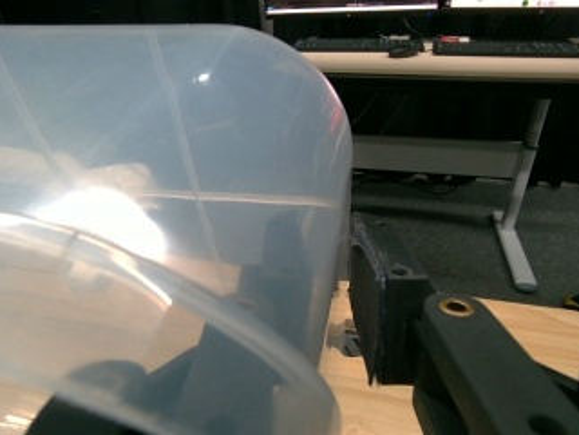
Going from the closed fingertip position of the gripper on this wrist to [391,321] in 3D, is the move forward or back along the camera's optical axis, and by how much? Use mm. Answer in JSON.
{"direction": "back", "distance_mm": 36}

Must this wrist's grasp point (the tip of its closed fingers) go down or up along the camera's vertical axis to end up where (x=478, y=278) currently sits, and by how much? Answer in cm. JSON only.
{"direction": "down", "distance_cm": 21.7}

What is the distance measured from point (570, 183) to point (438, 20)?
117.8 cm

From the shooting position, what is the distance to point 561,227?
168.5 cm

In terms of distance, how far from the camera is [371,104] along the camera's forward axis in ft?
5.858

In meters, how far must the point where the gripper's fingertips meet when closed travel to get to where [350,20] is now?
1.612

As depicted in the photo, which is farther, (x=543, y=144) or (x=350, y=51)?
(x=543, y=144)

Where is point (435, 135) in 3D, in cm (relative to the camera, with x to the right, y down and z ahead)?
(70.3, -39.8, 188.6)

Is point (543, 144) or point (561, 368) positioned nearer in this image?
point (561, 368)

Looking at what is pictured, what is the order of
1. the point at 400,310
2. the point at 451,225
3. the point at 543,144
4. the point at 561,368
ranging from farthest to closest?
the point at 543,144 > the point at 451,225 > the point at 561,368 > the point at 400,310

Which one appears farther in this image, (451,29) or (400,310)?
(451,29)

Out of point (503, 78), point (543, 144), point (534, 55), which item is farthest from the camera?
point (543, 144)

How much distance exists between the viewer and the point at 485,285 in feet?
4.603

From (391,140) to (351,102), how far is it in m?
0.303

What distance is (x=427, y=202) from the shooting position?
74.88 inches

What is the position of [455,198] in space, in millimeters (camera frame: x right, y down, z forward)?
(810, -93, 1910)

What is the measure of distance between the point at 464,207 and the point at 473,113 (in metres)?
0.442

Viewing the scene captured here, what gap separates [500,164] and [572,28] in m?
0.532

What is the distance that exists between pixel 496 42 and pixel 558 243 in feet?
2.839

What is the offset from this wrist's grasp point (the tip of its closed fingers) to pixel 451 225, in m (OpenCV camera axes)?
(0.706, 0.029, 1.616)

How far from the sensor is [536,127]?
4.595 feet

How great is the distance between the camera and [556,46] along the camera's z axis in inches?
46.95

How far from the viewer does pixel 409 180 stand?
6.824 ft

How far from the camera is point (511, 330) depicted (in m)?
0.393

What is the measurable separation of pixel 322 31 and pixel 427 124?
68.0 centimetres

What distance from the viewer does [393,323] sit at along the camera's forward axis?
76mm

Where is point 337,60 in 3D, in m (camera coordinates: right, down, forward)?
(0.139, -0.455, 1.138)
